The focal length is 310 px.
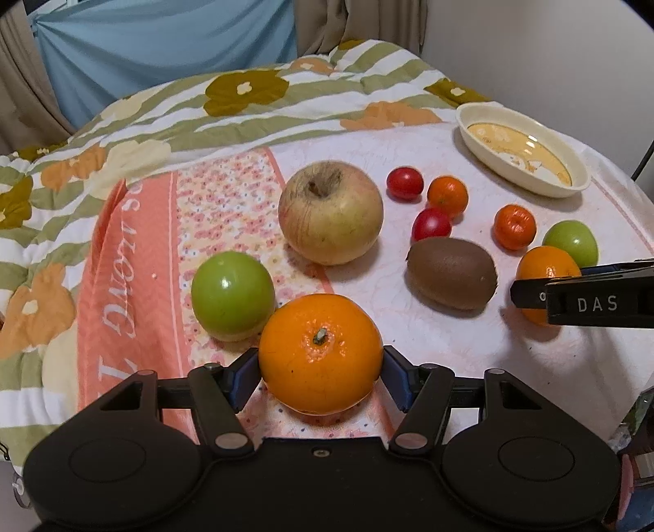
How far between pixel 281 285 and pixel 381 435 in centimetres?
12.1

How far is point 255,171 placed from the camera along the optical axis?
294 millimetres

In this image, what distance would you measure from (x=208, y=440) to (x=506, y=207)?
10.34 inches

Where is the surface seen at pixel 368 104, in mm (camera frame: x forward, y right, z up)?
(732, 128, 498)

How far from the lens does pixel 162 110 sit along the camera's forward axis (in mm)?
766

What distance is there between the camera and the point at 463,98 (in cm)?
77.4

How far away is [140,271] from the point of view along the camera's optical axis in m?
0.217

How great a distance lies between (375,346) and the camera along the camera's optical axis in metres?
0.132

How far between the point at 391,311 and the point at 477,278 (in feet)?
0.201

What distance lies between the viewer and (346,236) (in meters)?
0.182

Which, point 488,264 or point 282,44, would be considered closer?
point 488,264

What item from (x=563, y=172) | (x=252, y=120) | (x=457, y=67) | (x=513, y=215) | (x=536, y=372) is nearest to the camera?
(x=536, y=372)

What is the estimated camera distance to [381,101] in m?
0.741

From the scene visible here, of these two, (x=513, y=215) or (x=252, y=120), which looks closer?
(x=513, y=215)

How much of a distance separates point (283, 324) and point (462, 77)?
145.6 cm

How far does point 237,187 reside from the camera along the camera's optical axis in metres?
0.280

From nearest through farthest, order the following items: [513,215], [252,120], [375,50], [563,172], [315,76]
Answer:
[513,215] → [563,172] → [252,120] → [315,76] → [375,50]

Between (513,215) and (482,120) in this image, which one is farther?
(482,120)

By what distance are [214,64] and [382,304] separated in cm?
143.9

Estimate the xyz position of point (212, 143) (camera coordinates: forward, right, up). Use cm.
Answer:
(64.7, -26.4, 33.8)

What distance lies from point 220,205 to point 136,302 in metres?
0.120

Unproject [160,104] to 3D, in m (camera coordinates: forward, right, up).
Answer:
(0.782, -0.540, 0.601)

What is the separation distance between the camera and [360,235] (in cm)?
18.6
